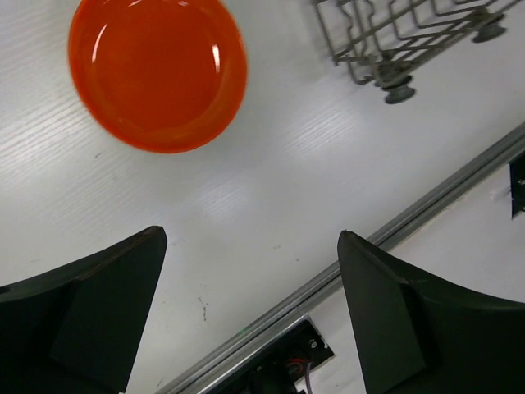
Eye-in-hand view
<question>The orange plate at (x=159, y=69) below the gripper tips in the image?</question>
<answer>no</answer>
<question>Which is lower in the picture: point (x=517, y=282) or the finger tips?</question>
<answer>point (x=517, y=282)</answer>
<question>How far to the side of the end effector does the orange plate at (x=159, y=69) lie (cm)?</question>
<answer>left by 8.9 cm</answer>
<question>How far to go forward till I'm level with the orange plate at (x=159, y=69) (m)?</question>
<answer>0.194 m</answer>
